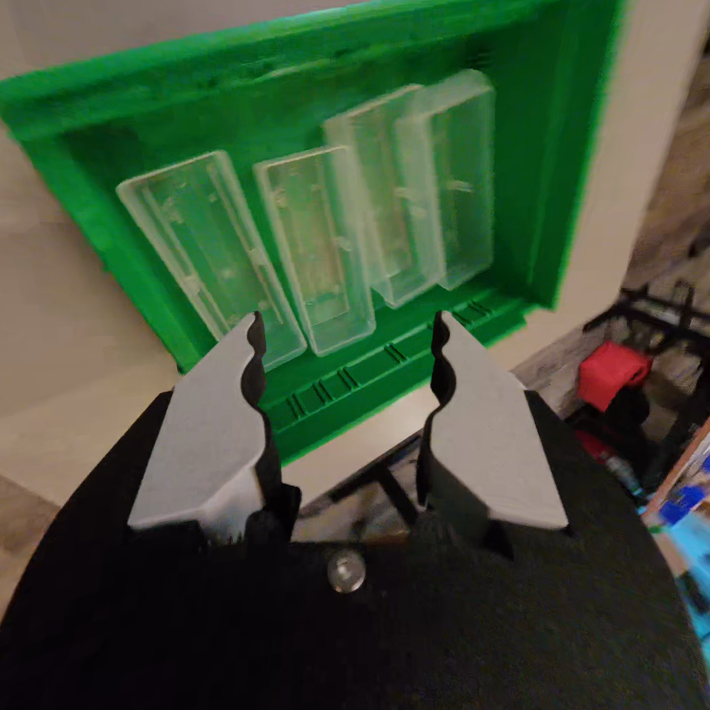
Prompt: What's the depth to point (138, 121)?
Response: 17.5 centimetres

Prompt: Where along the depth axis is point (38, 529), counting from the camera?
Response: 101.7 centimetres

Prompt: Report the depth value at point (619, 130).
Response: 35.5 centimetres

